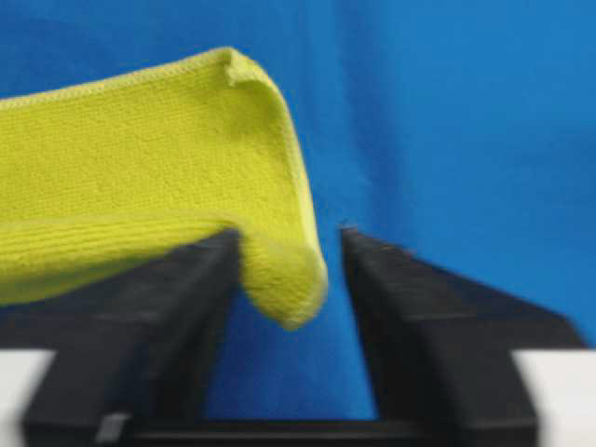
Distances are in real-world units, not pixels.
From point [396, 154] to point [265, 18] it is 7.6cm.
The camera sees point [216, 86] at a depth of 22.0cm.
Point [395, 164] sits 21.3cm from the camera.
